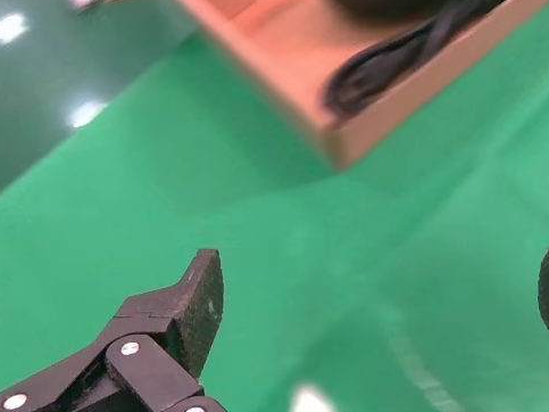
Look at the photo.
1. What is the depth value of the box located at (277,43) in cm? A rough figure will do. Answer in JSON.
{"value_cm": 39}
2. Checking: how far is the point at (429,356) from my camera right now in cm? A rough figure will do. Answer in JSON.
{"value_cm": 27}
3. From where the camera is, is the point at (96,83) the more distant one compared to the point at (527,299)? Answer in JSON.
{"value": true}
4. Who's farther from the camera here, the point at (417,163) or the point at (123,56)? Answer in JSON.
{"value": "point at (123,56)"}
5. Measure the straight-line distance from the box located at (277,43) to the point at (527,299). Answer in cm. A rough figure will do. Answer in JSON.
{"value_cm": 26}
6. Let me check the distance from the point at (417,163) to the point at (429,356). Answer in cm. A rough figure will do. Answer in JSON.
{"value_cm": 13}
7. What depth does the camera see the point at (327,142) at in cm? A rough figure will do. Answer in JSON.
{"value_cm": 31}
